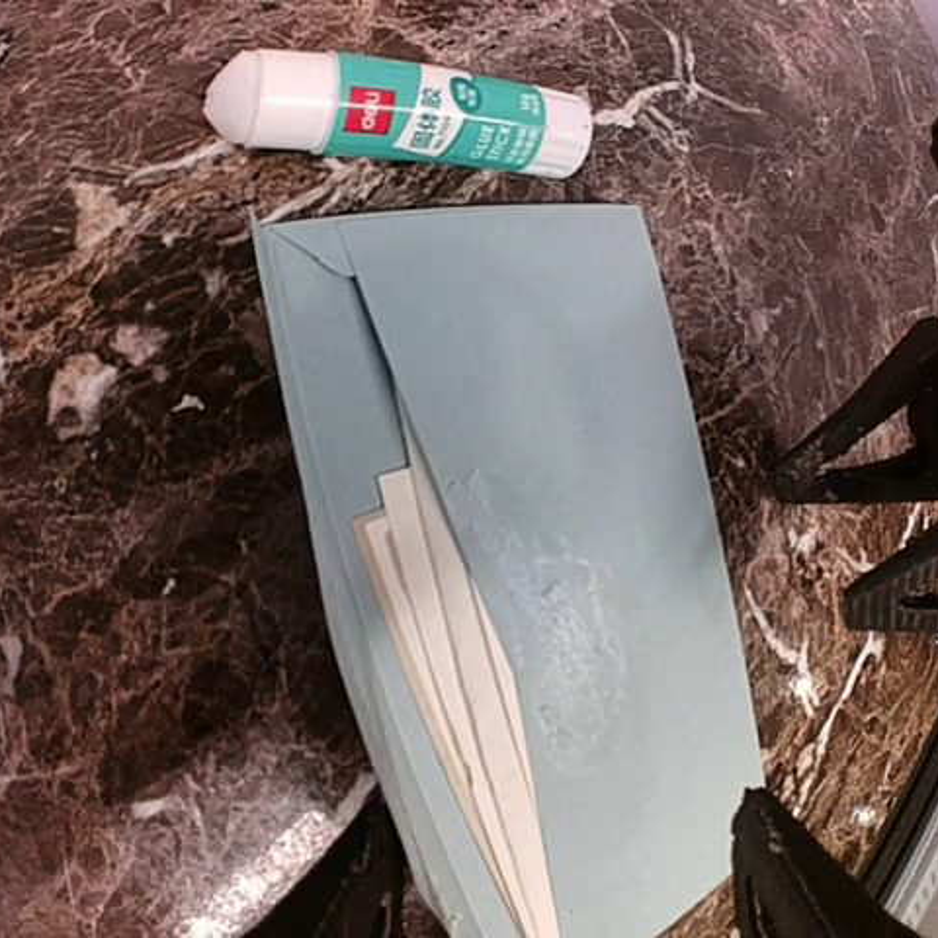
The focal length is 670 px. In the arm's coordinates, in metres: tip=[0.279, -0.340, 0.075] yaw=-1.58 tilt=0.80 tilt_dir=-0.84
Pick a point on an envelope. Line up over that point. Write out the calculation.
Envelope: pixel (509, 327)
Where the gripper would land: (409, 735)
Offset right in the image ≈ 0.025 m
Offset up in the image ≈ 0.094 m
Image right, in the arm's axes = (cos(yaw), sin(yaw)) = (cos(-1.58), sin(-1.58)) = (-0.009, -1.000)
Image up, in the arm's axes = (-sin(yaw), cos(yaw)) = (1.000, -0.009)
Move = offset right × image right + offset up × image up = 0.025 × (-0.009, -1.000) + 0.094 × (1.000, -0.009) = (0.094, -0.026) m
Goal = tip + move = (0.279, -0.340) + (0.094, -0.026) = (0.373, -0.366) m
Distance to move = √(0.094² + (-0.026)²) = 0.098 m
Lined up to begin with (within 0.02 m)? 0.098 ≥ 0.02, so no
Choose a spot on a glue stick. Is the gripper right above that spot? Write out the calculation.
Glue stick: pixel (323, 102)
Where the gripper would land: (409, 735)
Offset right in the image ≈ -0.032 m
Offset up in the image ≈ 0.129 m
Image right, in the arm's axes = (cos(yaw), sin(yaw)) = (cos(-1.58), sin(-1.58)) = (-0.009, -1.000)
Image up, in the arm's axes = (-sin(yaw), cos(yaw)) = (1.000, -0.009)
Move = offset right × image right + offset up × image up = -0.032 × (-0.009, -1.000) + 0.129 × (1.000, -0.009) = (0.129, 0.031) m
Goal = tip + move = (0.279, -0.340) + (0.129, 0.031) = (0.408, -0.309) m
Distance to move = √(0.129² + 0.031²) = 0.133 m
Lined up (within 0.02 m)? 0.133 ≥ 0.02, so no
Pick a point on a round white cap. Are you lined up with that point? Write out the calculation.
Round white cap: pixel (274, 96)
Where the gripper would land: (409, 735)
Offset right in the image ≈ -0.042 m
Offset up in the image ≈ 0.128 m
Image right, in the arm's axes = (cos(yaw), sin(yaw)) = (cos(-1.58), sin(-1.58)) = (-0.009, -1.000)
Image up, in the arm's axes = (-sin(yaw), cos(yaw)) = (1.000, -0.009)
Move = offset right × image right + offset up × image up = -0.042 × (-0.009, -1.000) + 0.128 × (1.000, -0.009) = (0.128, 0.041) m
Goal = tip + move = (0.279, -0.340) + (0.128, 0.041) = (0.407, -0.299) m
Distance to move = √(0.128² + 0.041²) = 0.134 m
Lined up (within 0.02 m)? 0.134 ≥ 0.02, so no
